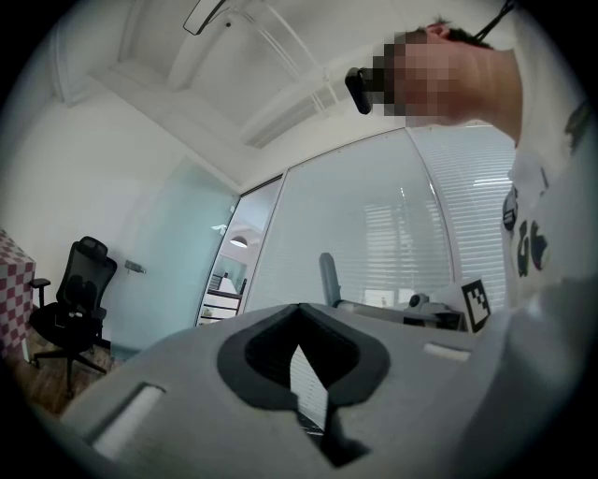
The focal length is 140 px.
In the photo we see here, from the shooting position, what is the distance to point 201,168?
5.104 ft

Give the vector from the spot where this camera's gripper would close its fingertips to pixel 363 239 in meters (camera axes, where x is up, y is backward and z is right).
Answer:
(0.049, -0.558, 0.310)

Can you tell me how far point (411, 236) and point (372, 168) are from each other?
1.672 feet

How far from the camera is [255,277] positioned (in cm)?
99.6

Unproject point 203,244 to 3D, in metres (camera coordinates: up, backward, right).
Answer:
(-0.082, -1.583, -1.215)

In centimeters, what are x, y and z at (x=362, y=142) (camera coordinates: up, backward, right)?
(75.2, -93.2, 49.3)

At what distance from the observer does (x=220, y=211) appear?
70.89 inches

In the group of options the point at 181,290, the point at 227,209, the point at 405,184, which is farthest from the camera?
the point at 227,209

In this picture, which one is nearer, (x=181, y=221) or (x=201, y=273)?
(x=181, y=221)

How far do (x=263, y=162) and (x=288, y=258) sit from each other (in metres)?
1.805

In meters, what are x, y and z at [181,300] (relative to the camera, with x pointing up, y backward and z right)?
(-0.738, -1.295, -1.383)

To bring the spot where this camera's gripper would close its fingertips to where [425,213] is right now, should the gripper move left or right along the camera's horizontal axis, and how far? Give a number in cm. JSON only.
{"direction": "right", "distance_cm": 57.7}

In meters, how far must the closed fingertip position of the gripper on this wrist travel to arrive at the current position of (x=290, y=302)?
0.718

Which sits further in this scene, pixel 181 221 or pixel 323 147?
pixel 181 221

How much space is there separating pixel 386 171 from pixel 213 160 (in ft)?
7.371

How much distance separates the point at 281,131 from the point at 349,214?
232.9 cm

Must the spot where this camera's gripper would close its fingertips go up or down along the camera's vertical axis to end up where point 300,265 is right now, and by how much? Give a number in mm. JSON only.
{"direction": "down", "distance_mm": 107}

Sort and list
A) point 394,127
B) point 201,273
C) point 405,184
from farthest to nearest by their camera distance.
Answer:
point 201,273 → point 394,127 → point 405,184

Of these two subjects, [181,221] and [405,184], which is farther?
[181,221]

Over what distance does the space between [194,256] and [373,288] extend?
1.851 meters

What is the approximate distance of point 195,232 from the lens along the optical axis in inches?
59.47

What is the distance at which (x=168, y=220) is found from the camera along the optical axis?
124.8cm

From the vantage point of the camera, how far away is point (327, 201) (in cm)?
90.1

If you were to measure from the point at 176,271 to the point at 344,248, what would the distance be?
177.2 centimetres

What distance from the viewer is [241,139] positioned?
221.1cm

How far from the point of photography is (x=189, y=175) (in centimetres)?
143.0

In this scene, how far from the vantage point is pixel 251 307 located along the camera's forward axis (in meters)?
0.884
